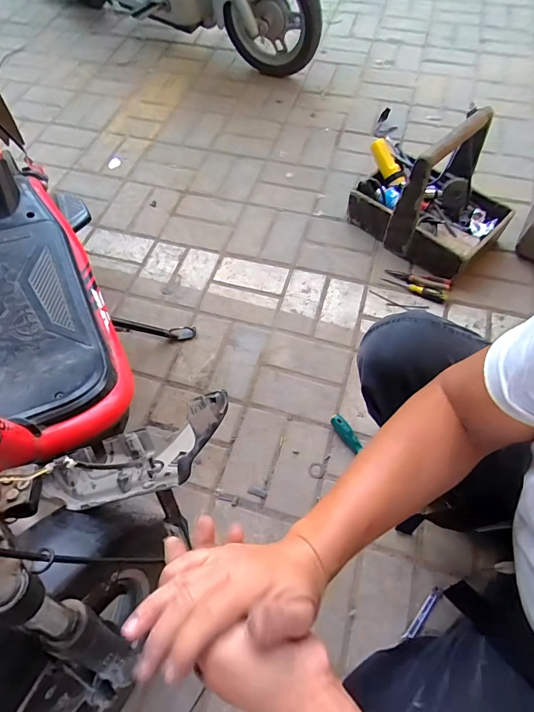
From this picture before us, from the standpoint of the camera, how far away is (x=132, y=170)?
1.247m

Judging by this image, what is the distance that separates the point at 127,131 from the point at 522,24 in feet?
5.599

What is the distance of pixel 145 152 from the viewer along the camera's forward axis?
1276 mm

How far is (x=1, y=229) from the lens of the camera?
27.14 inches

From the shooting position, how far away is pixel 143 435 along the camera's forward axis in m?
0.502

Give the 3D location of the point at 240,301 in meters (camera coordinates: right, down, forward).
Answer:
(-0.067, -0.139, 1.009)

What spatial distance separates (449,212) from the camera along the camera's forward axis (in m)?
1.044

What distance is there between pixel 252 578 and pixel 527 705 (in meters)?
0.291

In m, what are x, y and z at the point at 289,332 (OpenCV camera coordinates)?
(0.054, -0.058, 0.963)

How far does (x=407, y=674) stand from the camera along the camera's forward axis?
14.91 inches

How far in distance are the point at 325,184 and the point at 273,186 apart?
0.161m

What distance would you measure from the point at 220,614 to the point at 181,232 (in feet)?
3.393

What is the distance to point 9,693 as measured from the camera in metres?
0.351

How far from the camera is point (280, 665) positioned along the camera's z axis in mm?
255

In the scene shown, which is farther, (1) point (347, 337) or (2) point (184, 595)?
(1) point (347, 337)

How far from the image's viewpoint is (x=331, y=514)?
1.202 feet

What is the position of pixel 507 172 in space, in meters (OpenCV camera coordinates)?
(0.727, -0.554, 1.198)

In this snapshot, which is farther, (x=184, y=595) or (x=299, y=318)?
(x=299, y=318)

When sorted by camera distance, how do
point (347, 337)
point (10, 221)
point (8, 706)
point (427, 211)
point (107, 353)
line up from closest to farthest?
point (8, 706)
point (107, 353)
point (10, 221)
point (347, 337)
point (427, 211)

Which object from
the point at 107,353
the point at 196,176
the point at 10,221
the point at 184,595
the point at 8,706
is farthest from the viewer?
the point at 196,176

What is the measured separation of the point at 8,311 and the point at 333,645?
29.84 inches

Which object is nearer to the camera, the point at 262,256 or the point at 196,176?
the point at 262,256

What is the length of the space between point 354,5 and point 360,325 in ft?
6.186
